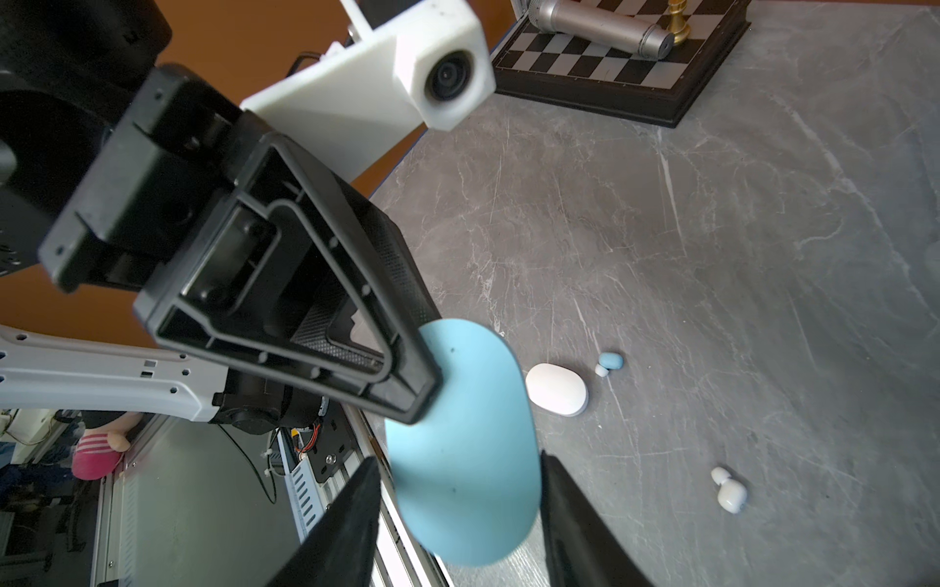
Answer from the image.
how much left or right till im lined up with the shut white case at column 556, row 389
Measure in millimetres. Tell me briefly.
For the shut white case: 91 millimeters to the right.
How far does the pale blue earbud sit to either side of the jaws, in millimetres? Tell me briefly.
Around 142 millimeters to the right.
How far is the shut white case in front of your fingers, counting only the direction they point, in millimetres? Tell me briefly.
Estimated 181 millimeters.
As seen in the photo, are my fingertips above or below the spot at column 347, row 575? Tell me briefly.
The fingertips appear above the spot at column 347, row 575 in the photo.
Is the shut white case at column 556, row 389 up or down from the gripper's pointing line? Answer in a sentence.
In the tool frame, the vertical direction toward the shut white case at column 556, row 389 is down.
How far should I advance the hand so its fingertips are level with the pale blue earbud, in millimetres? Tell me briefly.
Something like 192 millimeters.
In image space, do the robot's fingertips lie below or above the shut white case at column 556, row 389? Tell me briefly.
The robot's fingertips appear below the shut white case at column 556, row 389 in the picture.
